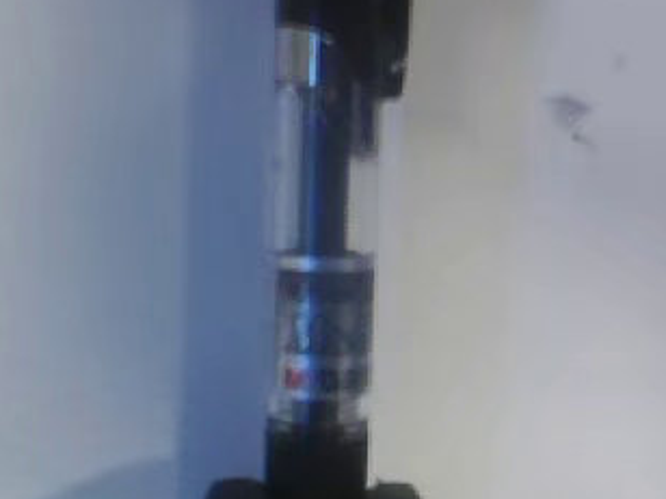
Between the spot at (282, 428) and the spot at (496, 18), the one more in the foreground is the spot at (282, 428).
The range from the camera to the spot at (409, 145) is 13.4 cm.
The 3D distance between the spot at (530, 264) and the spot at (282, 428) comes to 4.4 cm.
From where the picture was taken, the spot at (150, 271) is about 12.9 cm away.
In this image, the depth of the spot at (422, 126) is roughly 13.4 cm.
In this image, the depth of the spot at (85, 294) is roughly 12.8 cm.
